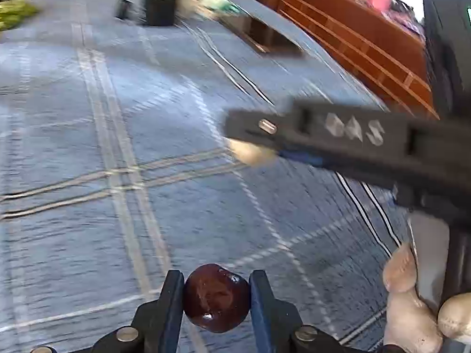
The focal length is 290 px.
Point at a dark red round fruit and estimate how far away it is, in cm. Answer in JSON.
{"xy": [215, 304], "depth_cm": 10.4}
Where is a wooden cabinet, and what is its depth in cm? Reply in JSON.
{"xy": [354, 33], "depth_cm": 79.7}
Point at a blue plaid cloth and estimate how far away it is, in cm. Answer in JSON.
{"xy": [29, 168], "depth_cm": 17.1}
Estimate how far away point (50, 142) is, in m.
0.19
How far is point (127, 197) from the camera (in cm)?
17.3
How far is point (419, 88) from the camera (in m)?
0.67
